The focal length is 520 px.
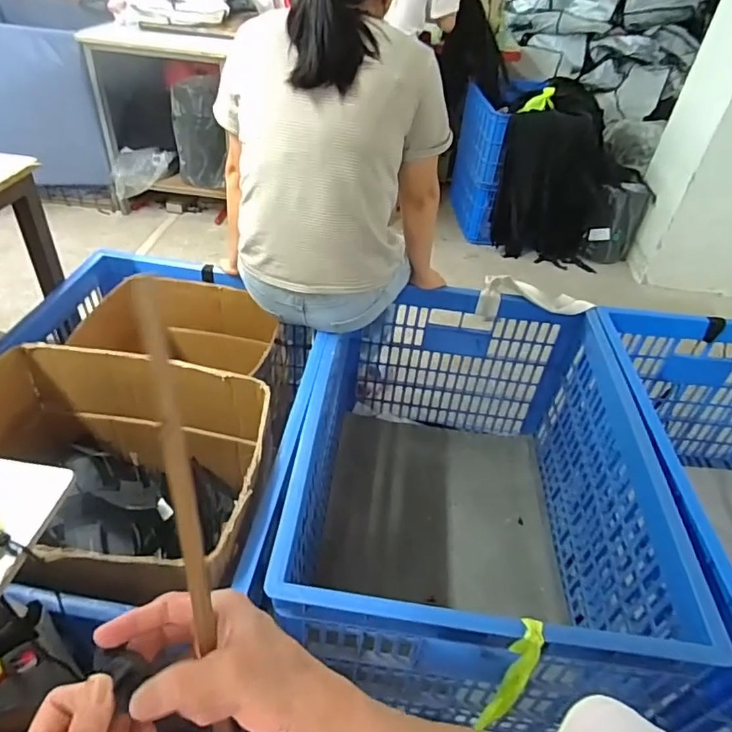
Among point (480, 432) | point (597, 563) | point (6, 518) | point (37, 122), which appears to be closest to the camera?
point (6, 518)

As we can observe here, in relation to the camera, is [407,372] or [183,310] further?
[407,372]

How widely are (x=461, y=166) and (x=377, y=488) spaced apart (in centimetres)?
167.9

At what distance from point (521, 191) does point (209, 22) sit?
1411 millimetres

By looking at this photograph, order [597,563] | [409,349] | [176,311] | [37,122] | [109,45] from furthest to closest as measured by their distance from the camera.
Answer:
[37,122], [109,45], [409,349], [176,311], [597,563]

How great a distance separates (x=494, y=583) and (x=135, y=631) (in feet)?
3.23

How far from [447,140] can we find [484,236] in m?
1.46

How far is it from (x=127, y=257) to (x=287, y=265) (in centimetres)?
52.4

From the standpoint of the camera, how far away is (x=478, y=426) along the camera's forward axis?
62.03 inches

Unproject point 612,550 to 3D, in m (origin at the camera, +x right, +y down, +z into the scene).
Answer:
(0.479, 0.357, 1.035)

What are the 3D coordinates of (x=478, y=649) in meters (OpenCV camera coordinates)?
(0.161, 0.403, 0.764)

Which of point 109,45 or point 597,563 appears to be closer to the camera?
point 597,563

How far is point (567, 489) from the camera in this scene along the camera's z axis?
4.116 feet

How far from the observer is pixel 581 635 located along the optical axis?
28.82 inches

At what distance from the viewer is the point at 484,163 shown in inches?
85.69

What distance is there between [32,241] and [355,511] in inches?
37.50

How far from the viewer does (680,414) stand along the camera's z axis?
148.5 cm

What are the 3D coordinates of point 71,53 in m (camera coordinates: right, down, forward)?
(-1.143, -1.216, 1.956)

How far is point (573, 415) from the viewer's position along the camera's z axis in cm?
129.4

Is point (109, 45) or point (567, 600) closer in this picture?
point (567, 600)

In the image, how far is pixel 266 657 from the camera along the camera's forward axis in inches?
13.17

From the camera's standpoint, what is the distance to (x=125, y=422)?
3.585 feet

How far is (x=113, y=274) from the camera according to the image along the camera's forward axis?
127.7 cm
